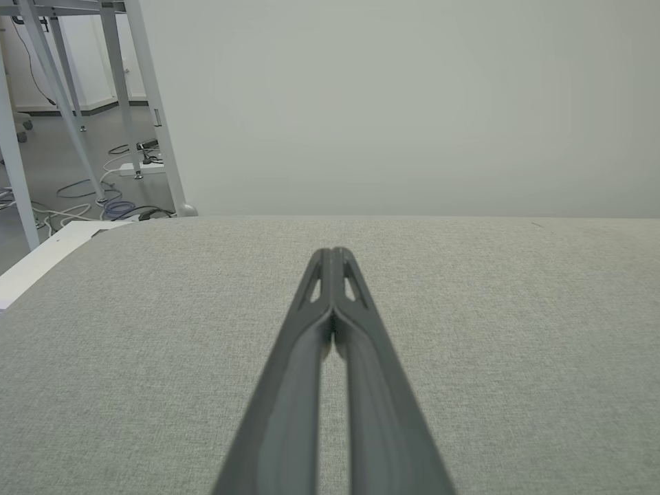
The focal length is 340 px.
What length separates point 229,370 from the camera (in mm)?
261

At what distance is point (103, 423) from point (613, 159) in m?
0.874

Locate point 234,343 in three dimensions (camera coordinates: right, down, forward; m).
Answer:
(-0.080, 0.081, 0.283)

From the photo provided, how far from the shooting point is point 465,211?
2.384ft

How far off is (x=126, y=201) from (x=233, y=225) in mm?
1161

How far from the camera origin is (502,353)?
275mm

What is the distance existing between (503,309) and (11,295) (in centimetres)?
84.5

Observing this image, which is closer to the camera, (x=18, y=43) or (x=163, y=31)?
(x=163, y=31)

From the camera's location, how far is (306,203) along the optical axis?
0.744 metres

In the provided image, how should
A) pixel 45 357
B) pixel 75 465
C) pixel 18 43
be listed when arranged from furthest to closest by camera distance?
pixel 18 43 → pixel 45 357 → pixel 75 465

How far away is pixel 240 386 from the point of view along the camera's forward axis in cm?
25.0

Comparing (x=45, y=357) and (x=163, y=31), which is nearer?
(x=45, y=357)

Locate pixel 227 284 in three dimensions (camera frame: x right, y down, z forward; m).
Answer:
(-0.106, 0.039, 0.346)

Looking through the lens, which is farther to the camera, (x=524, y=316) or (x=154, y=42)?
(x=154, y=42)

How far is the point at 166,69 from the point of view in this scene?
1.957ft

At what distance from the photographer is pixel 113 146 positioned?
2041 millimetres

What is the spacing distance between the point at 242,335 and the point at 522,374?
0.226 metres

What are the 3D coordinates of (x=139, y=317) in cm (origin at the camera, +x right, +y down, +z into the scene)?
(-17.9, 6.6, 30.9)

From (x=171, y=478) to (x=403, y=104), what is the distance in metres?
0.619

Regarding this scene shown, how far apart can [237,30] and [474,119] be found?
45.2cm

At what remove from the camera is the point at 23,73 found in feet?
7.999

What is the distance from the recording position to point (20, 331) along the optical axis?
0.300 m

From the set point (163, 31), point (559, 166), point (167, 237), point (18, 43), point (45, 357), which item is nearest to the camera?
point (45, 357)
